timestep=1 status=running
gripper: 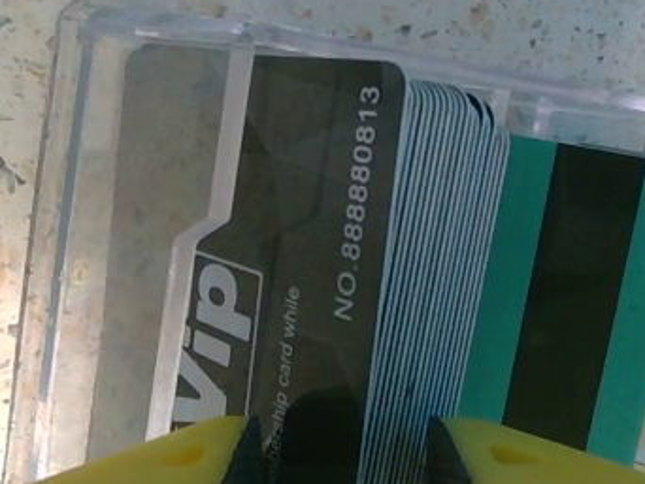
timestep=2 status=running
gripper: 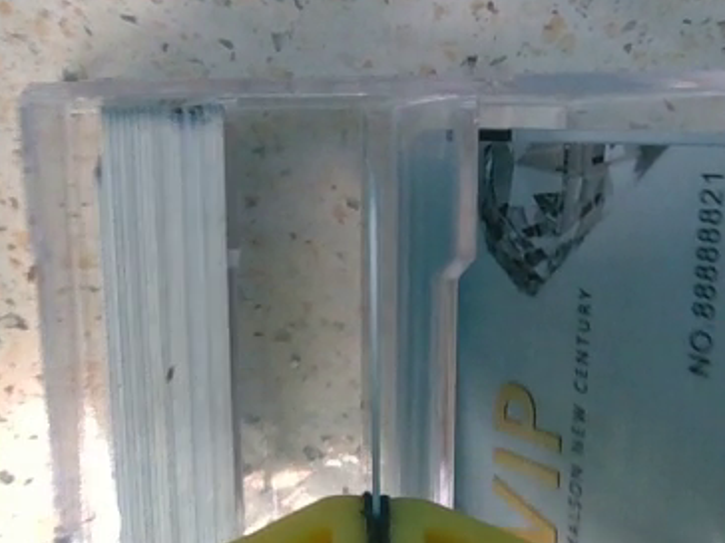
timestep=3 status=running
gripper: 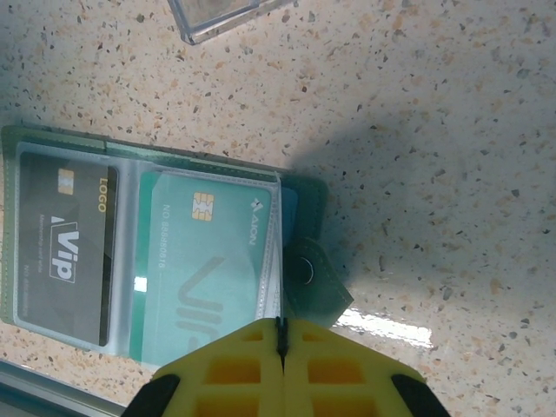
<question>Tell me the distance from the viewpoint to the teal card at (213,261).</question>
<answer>13.9 cm</answer>
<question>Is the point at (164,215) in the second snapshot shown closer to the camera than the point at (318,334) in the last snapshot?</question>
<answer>no</answer>
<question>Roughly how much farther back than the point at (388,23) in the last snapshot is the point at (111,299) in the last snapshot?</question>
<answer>3.7 cm</answer>
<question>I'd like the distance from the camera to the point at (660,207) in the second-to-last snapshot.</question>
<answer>9.5 cm</answer>
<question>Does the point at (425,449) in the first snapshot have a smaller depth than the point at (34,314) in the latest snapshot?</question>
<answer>yes</answer>
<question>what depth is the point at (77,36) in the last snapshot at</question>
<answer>15.0 cm</answer>
